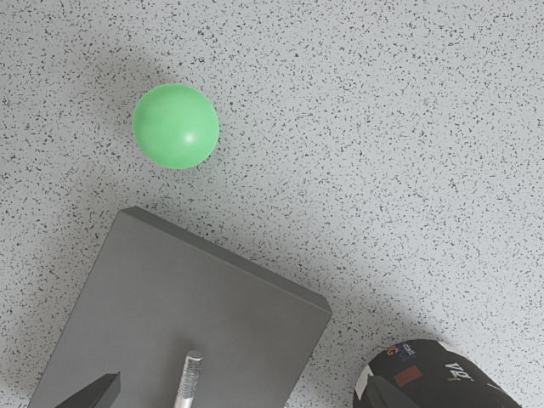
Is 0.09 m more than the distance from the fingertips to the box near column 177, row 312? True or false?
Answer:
true
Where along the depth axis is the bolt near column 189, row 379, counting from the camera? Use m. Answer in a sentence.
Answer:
From the lens, the bolt near column 189, row 379 is about 0.16 m away.
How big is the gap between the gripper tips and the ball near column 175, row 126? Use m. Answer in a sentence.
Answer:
The ball near column 175, row 126 sits 0.11 m from the gripper's fingertips.
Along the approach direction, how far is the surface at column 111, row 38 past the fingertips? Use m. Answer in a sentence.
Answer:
Looking down the gripper's axis, the fingertips are behind the surface at column 111, row 38 by 0.06 m.
